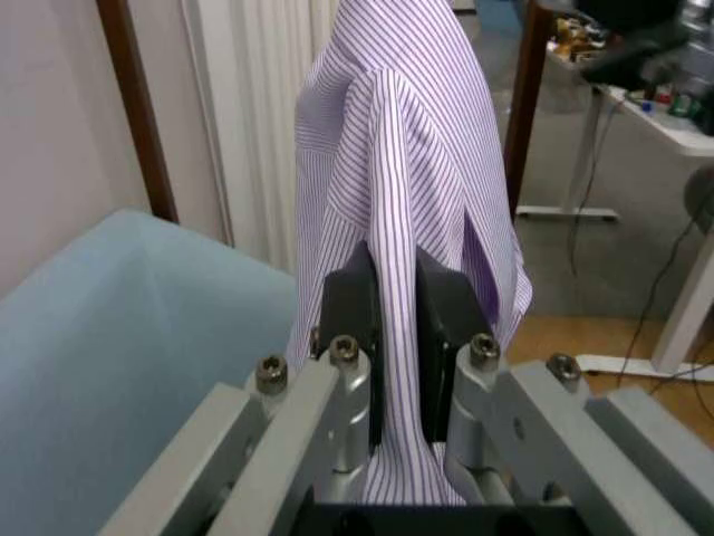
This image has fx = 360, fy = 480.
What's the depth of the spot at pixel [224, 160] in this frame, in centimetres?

It's about 110.9 centimetres away.

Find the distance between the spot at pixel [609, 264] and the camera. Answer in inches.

About 71.0 inches from the camera.

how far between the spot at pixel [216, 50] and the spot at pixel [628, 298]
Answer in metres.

1.823 metres

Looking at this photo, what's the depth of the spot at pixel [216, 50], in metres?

Around 0.981 metres.

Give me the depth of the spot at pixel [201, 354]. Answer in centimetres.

The spot at pixel [201, 354] sits about 69.3 centimetres away.

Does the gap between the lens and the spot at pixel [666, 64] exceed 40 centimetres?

No.

